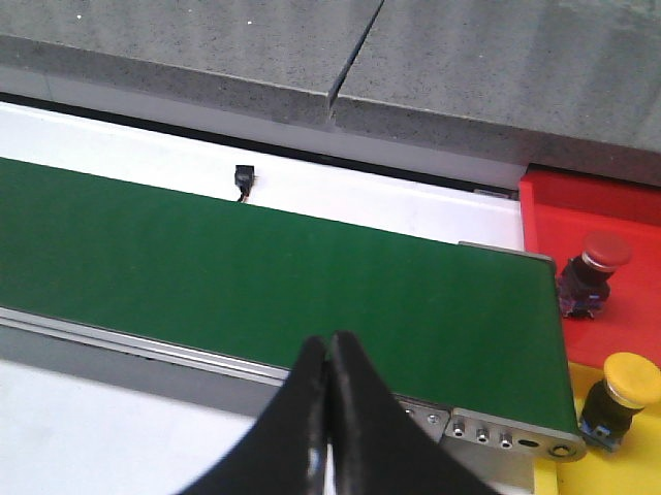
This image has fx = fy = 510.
Pixel 192,315 is how far from the camera? No need to be exact. Use a full sentence. Pixel 192,315 is at a depth of 35 cm.
Pixel 54,263 is how far from the camera? No need to be exact. Use a full sentence. Pixel 54,263 is at a depth of 37 cm.
Pixel 114,79 is how far from the camera? No need to be exact. Use a full sentence. Pixel 114,79 is at a depth of 59 cm.
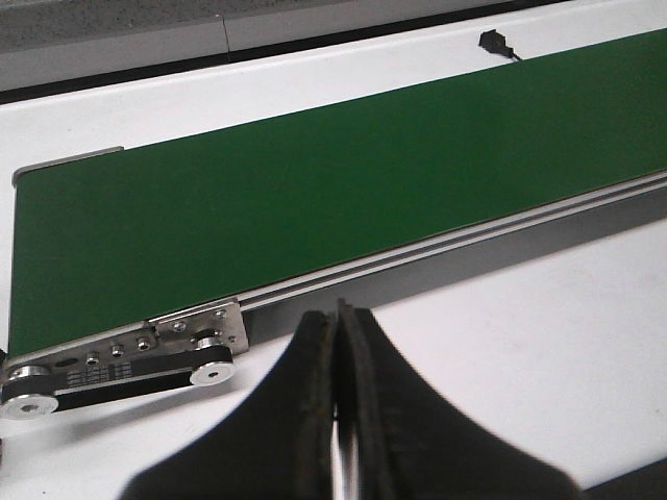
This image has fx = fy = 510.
Pixel 341,401 is how far from the camera? No need to be exact. Use a full sentence. Pixel 341,401 is at a depth of 11 cm.
Pixel 374,228 is how far from the camera? No need to be exact. Use a full sentence. Pixel 374,228 is at a depth of 34 cm.
Pixel 40,200 is how far from the camera? No need to be exact. Use a full sentence. Pixel 40,200 is at a depth of 36 cm.
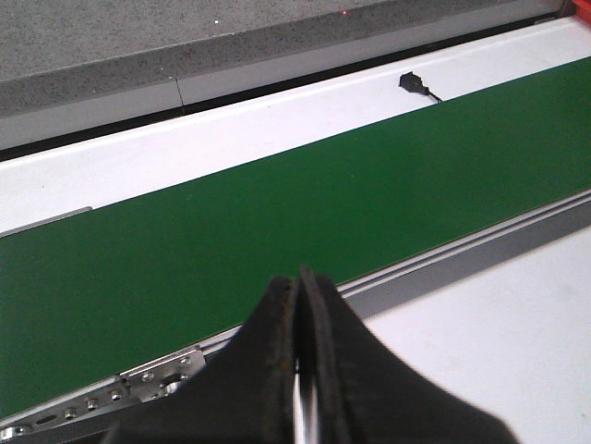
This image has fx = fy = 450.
Pixel 33,33 is how far from the camera? No need to be exact. Use a full sentence. Pixel 33,33 is at a depth of 52 cm.
Pixel 476,296 is how far from the camera? No need to be exact. Use a full sentence. Pixel 476,296 is at a depth of 39 cm.
Pixel 326,156 is how far from the camera? No need to be exact. Use a full sentence. Pixel 326,156 is at a depth of 41 cm.
